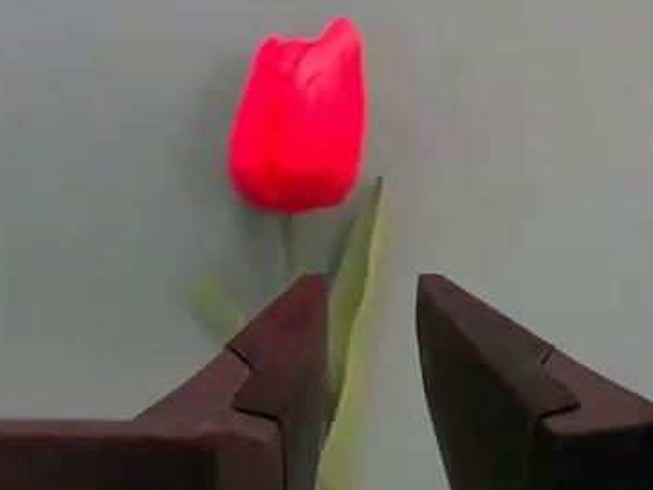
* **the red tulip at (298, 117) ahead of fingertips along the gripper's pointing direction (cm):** 3
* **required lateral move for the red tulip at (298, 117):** left
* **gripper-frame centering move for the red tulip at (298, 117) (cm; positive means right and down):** -2, -3
